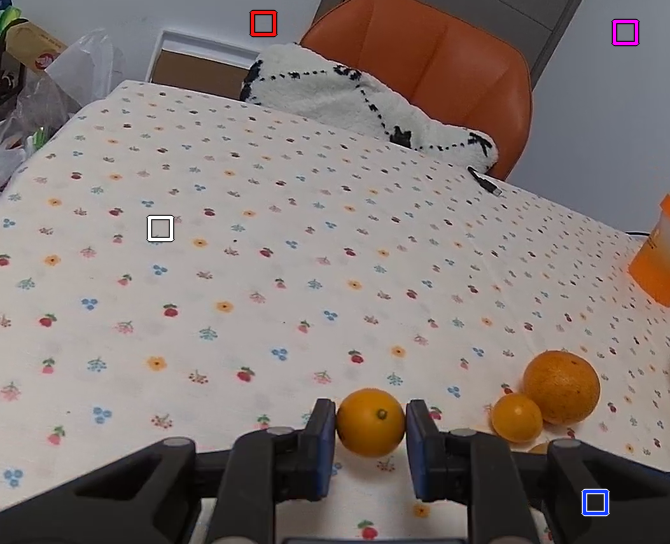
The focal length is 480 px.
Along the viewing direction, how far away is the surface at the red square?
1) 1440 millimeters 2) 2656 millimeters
1
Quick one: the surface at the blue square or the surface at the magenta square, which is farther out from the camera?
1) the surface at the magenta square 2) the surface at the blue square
1
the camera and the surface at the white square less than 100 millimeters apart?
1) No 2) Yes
1
